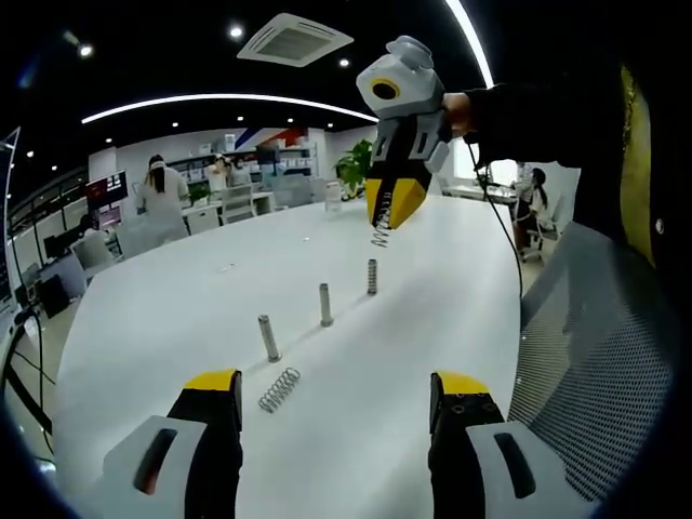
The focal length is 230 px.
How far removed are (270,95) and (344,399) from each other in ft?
15.744

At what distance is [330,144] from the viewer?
648.4cm

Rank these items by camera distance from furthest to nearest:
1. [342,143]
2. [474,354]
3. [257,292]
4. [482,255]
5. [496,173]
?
1. [342,143]
2. [496,173]
3. [482,255]
4. [257,292]
5. [474,354]

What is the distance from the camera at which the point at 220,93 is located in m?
2.608

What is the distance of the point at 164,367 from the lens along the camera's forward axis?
0.210m

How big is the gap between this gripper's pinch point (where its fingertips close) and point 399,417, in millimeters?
99

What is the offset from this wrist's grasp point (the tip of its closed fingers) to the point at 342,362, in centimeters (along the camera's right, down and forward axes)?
(-0.1, 4.4, 12.0)

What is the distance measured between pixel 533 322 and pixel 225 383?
0.409 meters

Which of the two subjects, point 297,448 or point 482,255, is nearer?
point 297,448

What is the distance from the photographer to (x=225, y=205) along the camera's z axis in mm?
2697

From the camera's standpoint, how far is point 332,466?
0.126 metres

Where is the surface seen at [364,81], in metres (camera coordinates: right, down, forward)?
(0.024, -0.179, 0.164)

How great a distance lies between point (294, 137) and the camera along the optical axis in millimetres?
5891

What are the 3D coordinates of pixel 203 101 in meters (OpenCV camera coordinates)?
(-2.858, -3.527, 3.193)

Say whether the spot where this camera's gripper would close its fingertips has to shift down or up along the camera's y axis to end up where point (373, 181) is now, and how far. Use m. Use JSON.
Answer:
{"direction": "up", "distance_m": 0.147}

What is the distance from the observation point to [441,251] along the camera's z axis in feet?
1.756

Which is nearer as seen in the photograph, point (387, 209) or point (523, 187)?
point (387, 209)

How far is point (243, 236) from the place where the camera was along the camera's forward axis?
0.787 meters

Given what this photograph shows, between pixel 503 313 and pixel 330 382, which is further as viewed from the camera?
pixel 503 313

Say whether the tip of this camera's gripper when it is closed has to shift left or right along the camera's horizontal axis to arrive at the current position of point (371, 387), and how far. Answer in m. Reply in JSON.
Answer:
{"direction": "right", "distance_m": 0.027}

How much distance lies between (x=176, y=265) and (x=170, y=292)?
0.204m

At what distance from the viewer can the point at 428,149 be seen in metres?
0.178

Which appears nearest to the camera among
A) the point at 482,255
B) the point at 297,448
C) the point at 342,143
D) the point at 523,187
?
the point at 297,448

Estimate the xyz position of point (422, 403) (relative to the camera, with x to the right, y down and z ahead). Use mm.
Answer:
(76, 124, 175)

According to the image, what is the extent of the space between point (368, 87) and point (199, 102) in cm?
536.5

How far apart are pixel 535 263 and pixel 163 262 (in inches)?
141.74

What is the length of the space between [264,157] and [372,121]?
3636mm
